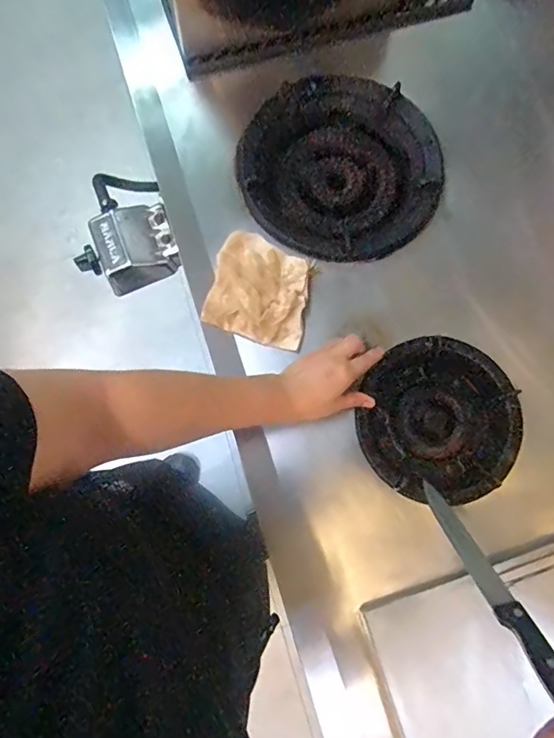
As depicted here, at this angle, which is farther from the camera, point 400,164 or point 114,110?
point 114,110

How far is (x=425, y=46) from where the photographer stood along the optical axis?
755mm

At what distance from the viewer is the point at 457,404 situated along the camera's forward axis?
62.4 centimetres

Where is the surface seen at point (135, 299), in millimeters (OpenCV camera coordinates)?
(-440, -215, 1496)

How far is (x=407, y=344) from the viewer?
2.049 feet

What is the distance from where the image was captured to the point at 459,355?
625 mm

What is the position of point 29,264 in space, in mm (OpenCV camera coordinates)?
(-798, -336, 1550)

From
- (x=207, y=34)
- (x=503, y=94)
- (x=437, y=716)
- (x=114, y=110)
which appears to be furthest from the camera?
(x=114, y=110)

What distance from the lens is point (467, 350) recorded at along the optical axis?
0.62 metres

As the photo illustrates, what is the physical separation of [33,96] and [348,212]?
1.51 metres

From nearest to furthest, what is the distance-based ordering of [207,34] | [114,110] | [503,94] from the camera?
[207,34], [503,94], [114,110]

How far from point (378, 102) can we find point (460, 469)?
20.82 inches

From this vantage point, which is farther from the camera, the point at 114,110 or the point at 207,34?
the point at 114,110

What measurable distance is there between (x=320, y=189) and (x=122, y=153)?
1.10 meters

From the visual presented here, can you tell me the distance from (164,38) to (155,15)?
0.130 ft

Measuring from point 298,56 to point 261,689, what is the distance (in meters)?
1.36

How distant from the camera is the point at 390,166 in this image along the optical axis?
2.286 feet

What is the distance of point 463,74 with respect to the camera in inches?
29.58

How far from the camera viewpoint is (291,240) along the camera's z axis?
65.7 cm

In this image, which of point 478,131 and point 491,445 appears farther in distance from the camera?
point 478,131

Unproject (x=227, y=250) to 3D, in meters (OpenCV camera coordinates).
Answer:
(-0.065, -0.157, 0.635)

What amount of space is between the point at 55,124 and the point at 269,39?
1235 millimetres

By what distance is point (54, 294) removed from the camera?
153.1 centimetres
